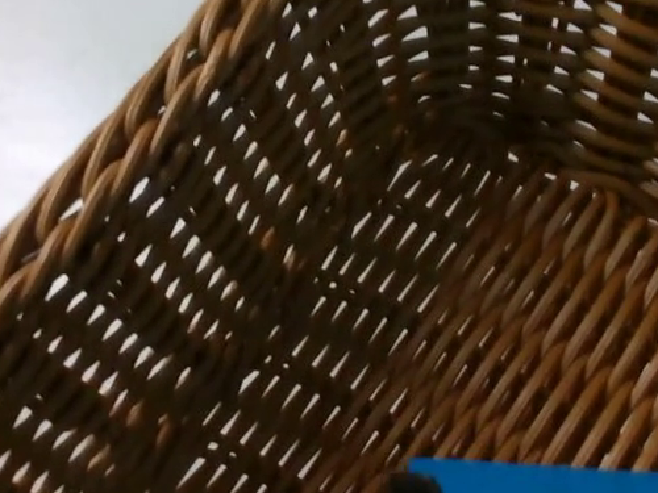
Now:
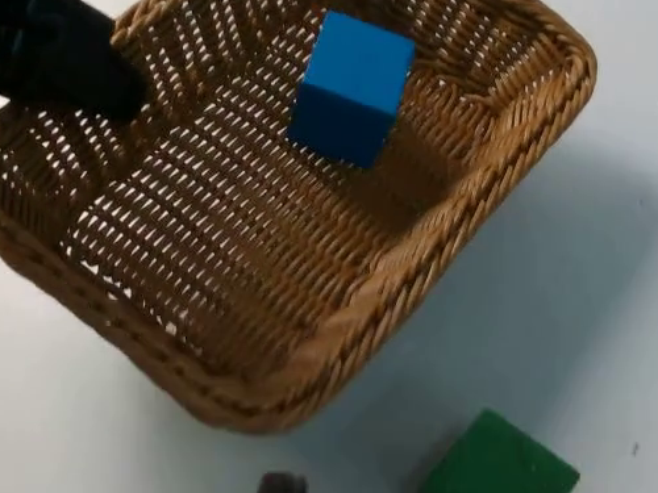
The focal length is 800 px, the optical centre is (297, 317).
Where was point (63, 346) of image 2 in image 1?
out of view
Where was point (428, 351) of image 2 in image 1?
out of view
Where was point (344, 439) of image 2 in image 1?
out of view
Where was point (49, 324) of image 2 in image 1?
out of view
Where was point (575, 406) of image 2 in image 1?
out of view
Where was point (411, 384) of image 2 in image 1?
out of view
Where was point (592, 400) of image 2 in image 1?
out of view
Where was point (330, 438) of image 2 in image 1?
out of view
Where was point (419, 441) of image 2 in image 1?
out of view
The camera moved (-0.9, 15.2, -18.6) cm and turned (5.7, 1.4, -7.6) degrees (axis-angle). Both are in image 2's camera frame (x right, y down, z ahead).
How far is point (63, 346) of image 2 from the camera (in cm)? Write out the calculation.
Same point in image 1: out of view, so can't triangulate
Depth ≈ 45.1 cm
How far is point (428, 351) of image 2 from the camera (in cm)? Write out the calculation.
Same point in image 1: out of view, so can't triangulate
Depth ≈ 42.9 cm
